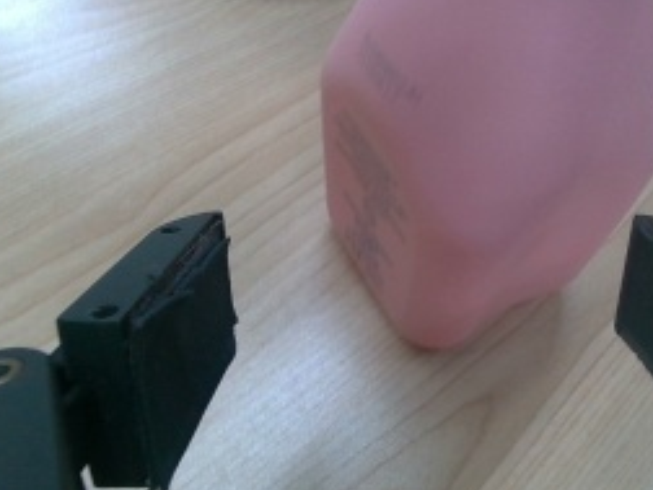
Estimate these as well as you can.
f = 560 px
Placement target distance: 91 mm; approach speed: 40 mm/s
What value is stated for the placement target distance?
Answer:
The stated placement target distance is 91 mm.
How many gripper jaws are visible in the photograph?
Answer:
Two jaws
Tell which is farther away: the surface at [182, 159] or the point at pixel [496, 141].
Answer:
the surface at [182, 159]
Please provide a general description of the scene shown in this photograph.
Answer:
A smooth, rounded container with blurred printed text on its side rests on a wooden surface. The dark jaws of a gripper are visible at the left and right edges of the view. Light reflects off the surface in the upper left.
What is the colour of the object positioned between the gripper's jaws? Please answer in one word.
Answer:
Pink
